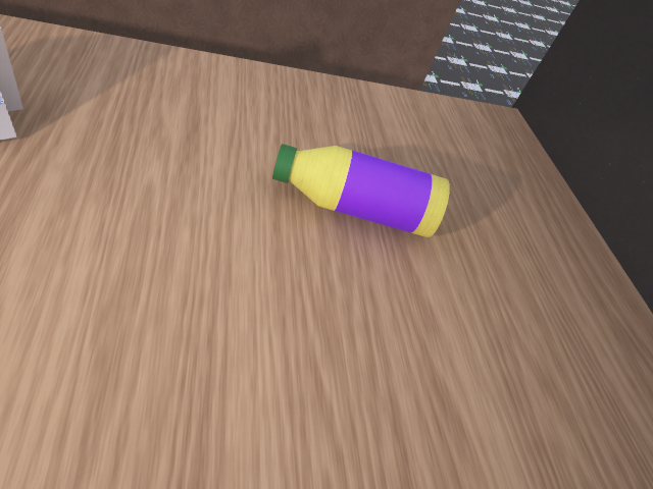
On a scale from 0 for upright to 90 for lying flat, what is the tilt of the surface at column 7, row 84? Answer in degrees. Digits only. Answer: 0
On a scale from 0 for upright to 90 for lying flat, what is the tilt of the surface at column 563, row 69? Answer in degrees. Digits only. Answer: 0
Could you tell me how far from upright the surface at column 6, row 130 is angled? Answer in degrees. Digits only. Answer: 25
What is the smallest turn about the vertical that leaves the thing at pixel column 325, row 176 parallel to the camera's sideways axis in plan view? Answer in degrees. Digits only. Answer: 8
